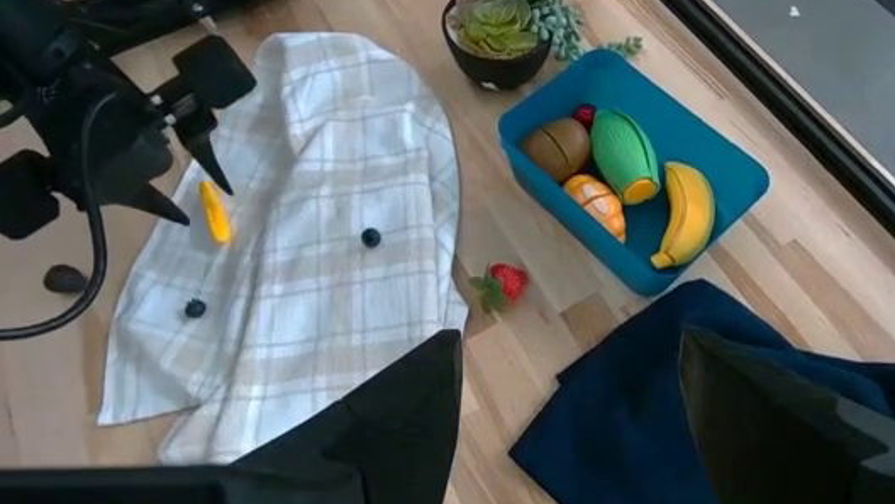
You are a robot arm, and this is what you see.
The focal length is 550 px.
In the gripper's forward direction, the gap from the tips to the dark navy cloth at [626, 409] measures 9.4 in.
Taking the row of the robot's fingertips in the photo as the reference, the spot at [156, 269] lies above it.
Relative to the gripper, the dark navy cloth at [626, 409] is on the right.
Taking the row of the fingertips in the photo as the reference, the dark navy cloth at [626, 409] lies below it.
